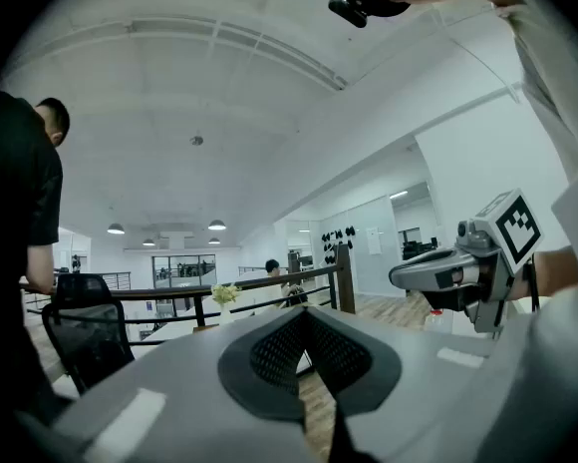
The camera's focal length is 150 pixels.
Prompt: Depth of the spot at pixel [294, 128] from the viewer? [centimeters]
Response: 256.3

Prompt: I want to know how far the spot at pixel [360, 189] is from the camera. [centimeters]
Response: 362.6

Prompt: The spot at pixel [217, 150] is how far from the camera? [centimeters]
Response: 276.9

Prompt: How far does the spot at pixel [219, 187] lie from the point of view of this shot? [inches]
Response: 152.5

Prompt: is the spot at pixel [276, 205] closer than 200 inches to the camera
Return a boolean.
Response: True

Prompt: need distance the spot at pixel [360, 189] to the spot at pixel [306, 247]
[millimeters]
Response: 2409

